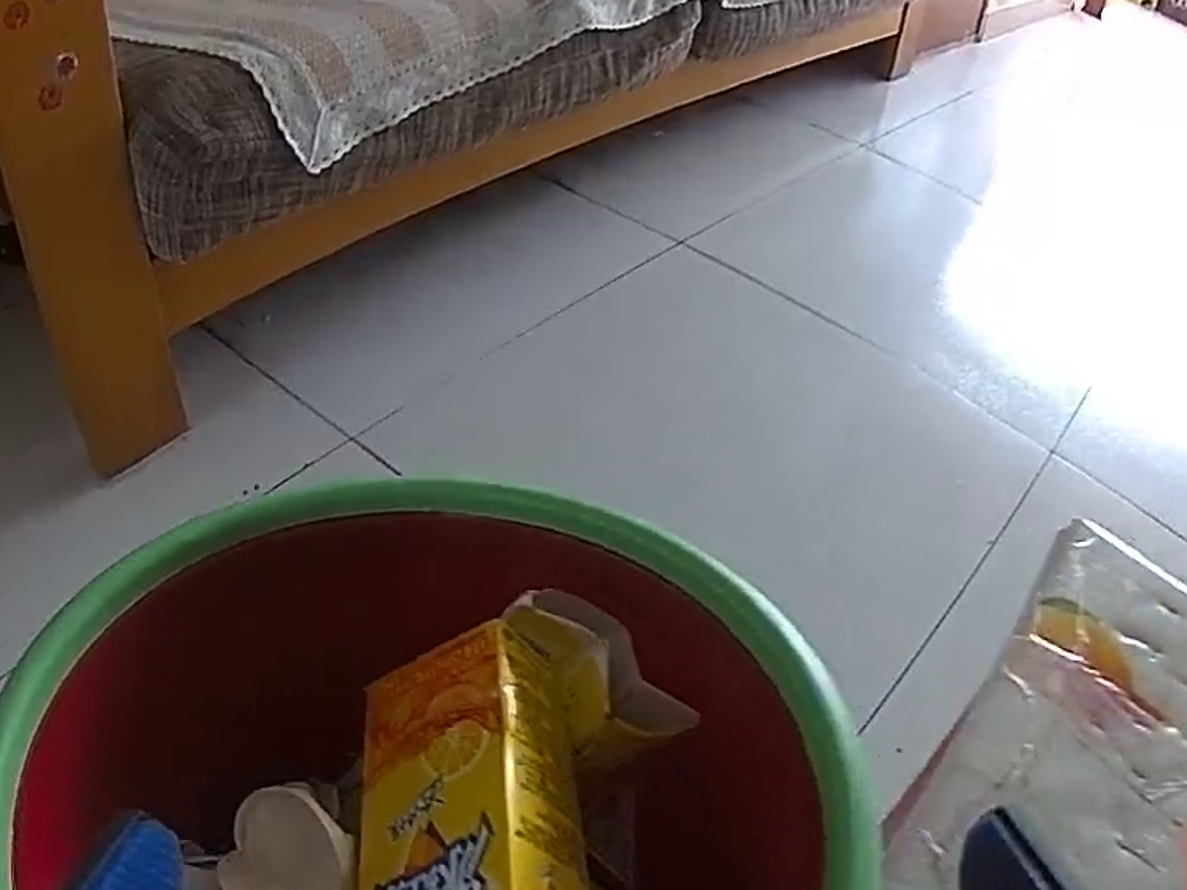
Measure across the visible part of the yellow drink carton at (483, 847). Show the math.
Real size ~ 6.4 cm
Endpoints: (360, 861), (581, 837)
Size in pixels = sqrt((581 - 360)**2 + (861 - 837)**2) = 222 px
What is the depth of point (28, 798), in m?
0.231
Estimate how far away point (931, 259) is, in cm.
137.8
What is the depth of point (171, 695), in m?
0.302
